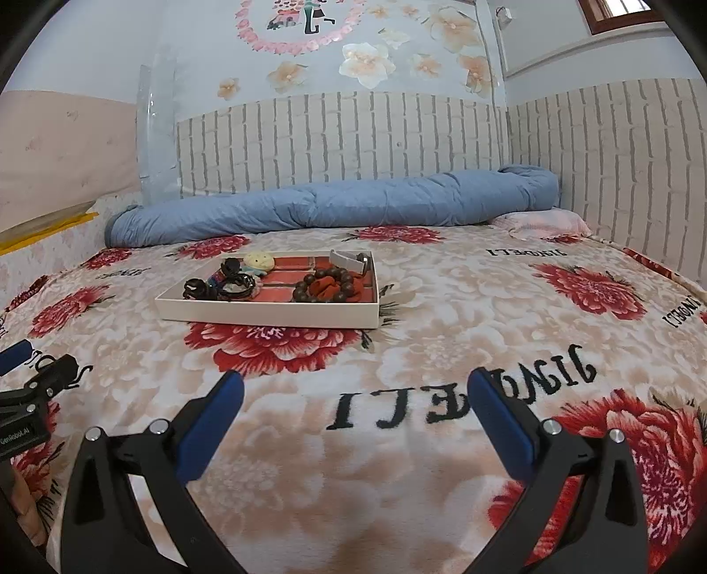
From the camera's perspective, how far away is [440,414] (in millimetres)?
196

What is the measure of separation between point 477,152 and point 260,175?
1146mm

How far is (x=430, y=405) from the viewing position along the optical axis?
20.6 centimetres

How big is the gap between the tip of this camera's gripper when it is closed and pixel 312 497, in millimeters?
94

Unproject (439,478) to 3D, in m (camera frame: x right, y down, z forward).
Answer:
(0.055, 0.122, 0.139)

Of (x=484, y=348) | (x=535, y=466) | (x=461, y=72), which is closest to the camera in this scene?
(x=535, y=466)

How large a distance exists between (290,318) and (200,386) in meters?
0.139

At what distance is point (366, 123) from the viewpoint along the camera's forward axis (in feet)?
3.802

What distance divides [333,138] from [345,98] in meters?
0.229

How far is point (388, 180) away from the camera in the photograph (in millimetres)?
1020

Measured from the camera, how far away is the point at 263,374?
25.2 centimetres

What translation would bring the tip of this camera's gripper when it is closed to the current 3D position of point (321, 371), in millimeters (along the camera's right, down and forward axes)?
(-34, 44, 131)

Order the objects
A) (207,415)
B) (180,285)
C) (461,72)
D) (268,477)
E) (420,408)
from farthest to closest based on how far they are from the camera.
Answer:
(461,72)
(180,285)
(420,408)
(268,477)
(207,415)

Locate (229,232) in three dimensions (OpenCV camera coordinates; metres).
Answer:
(-0.449, -0.206, 0.896)

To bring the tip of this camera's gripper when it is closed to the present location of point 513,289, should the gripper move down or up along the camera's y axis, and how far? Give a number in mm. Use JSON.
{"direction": "up", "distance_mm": 37}

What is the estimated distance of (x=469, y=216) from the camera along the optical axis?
896mm

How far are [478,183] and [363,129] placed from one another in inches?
25.07

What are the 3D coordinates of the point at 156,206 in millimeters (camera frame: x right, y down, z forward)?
(-890, -375, 942)

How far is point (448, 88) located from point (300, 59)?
2.554 feet

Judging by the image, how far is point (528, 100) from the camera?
2.990ft

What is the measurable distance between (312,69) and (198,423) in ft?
4.929

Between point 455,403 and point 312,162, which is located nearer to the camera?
point 455,403

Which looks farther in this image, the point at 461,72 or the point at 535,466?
the point at 461,72

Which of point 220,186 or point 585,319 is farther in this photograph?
point 220,186

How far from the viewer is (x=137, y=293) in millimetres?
437

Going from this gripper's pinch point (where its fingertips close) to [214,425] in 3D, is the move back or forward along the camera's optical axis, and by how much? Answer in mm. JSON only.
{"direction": "back", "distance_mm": 51}

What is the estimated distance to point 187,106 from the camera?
1022 mm
